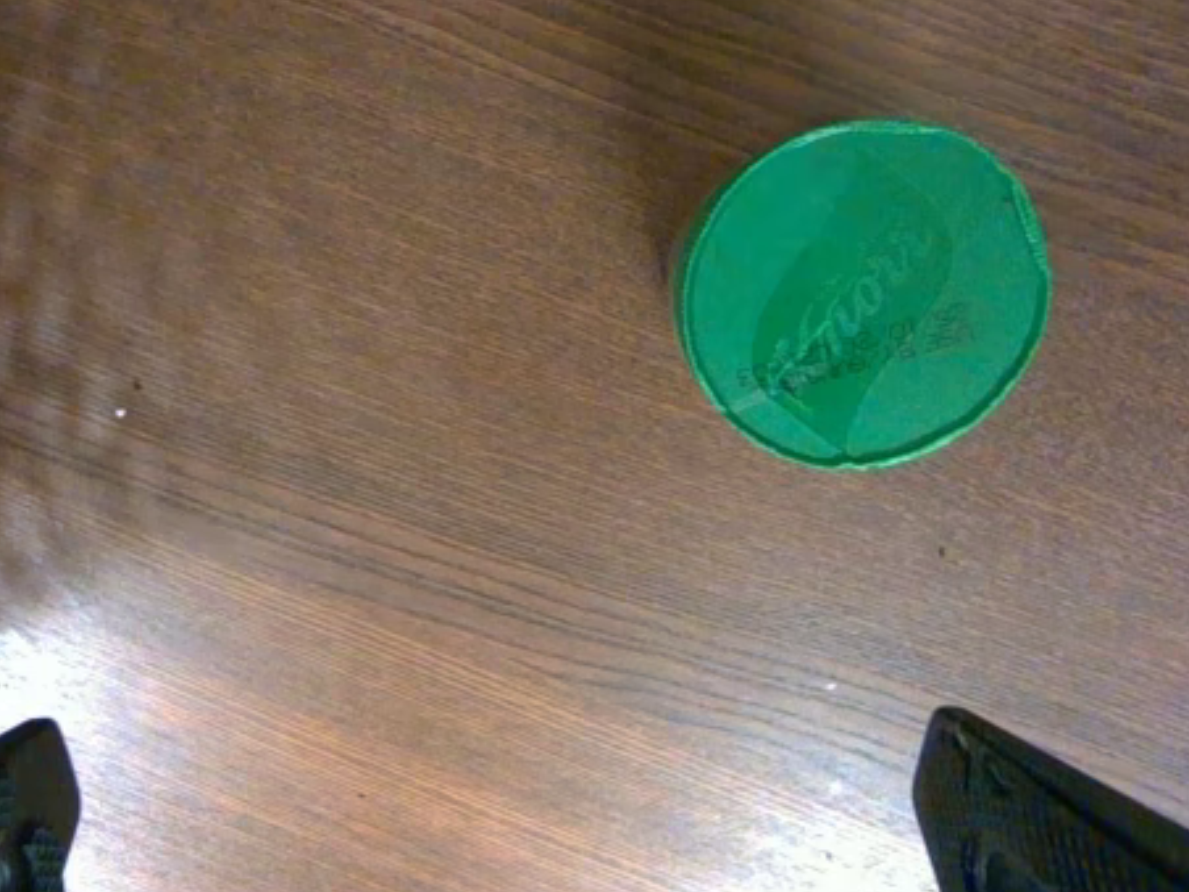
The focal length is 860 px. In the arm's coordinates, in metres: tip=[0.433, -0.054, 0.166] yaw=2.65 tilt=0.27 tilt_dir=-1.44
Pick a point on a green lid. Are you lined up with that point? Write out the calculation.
Green lid: at (864, 264)
Going straight down, the gripper lands at: (588, 439)
Error right in the picture ≈ 0.054 m
Error up in the picture ≈ 0.054 m
Picture right, in the arm's axes = (cos(yaw), sin(yaw)) = (cos(2.65), sin(2.65)) = (-0.882, 0.472)
Picture up, in the arm's axes = (-sin(yaw), cos(yaw)) = (-0.472, -0.882)
Move = error right × picture right + error up × picture up = 0.054 × (-0.882, 0.472) + 0.054 × (-0.472, -0.882) = (-0.073, -0.022) m
New position = tip + move = (0.433, -0.054) + (-0.073, -0.022) = (0.360, -0.076) m
Length of the move = √((-0.073)² + (-0.022)²) = 0.076 m
Lined up (within 0.02 m)? 0.076 ≥ 0.02, so no
